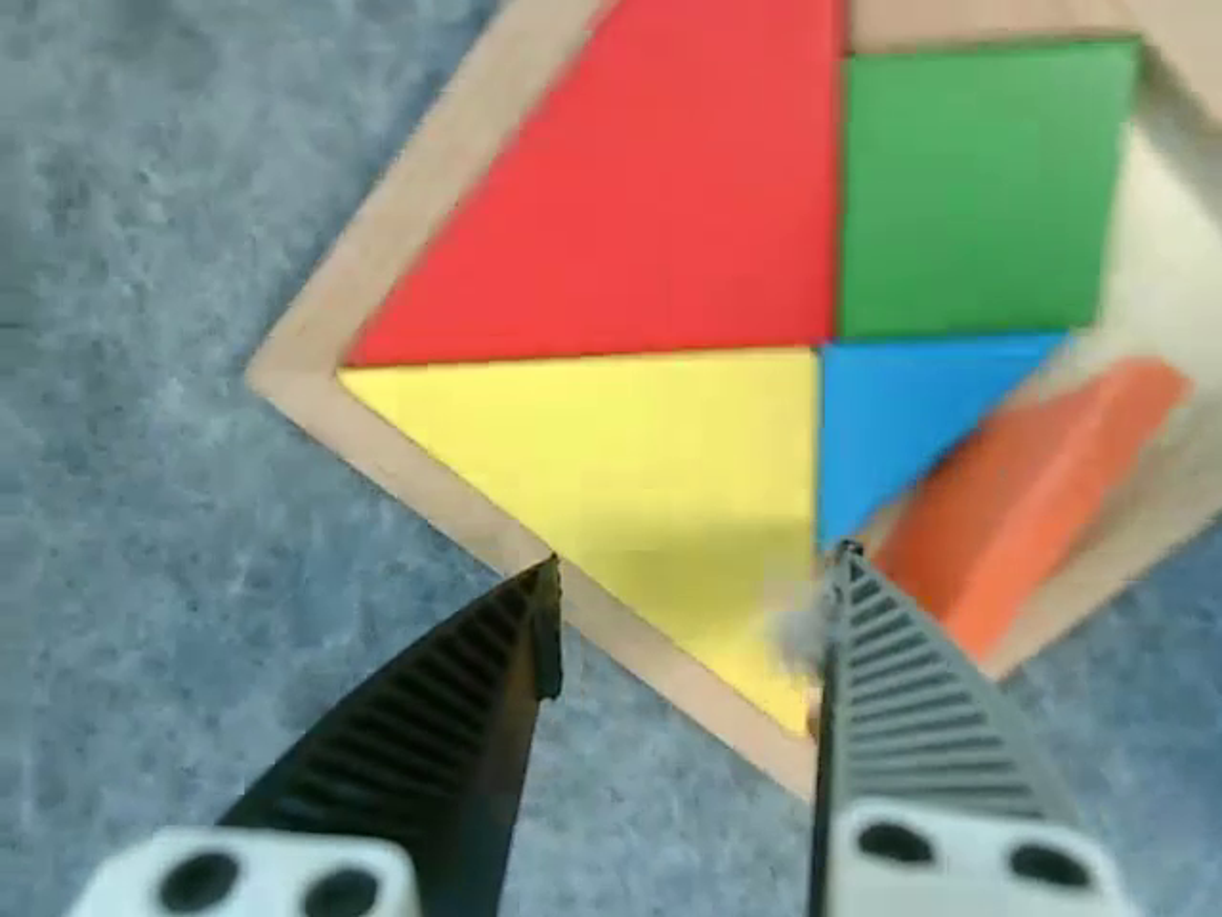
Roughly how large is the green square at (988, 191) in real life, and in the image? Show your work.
True size ≈ 3.5 cm
Opposite edges: (988, 50), (988, 331)
Apparent size = 331 - 50 = 281 px
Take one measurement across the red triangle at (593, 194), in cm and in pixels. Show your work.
True size ≈ 3.9 cm
Opposite edges: (587, 46), (600, 351)
Apparent size = √((600 - 587)² + (351 - 46)²) = 305 px
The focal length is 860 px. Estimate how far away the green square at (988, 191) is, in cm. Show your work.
Distance = focal length · true size / apparent size = 860 · 3.5 / 281 = 10.7 cm
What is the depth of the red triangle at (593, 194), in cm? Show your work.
Distance = focal length · true size / apparent size = 860 · 3.9 / 305 = 11.0 cm
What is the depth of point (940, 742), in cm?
8.7
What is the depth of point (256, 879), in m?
0.071
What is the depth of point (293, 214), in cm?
12.5
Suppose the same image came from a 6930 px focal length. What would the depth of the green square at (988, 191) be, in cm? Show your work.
Distance = focal length · true size / apparent size = 6930 · 3.5 / 281 = 86.3 cm
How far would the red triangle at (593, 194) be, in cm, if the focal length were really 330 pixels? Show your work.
Distance = focal length · true size / apparent size = 330 · 3.9 / 305 = 4.2 cm
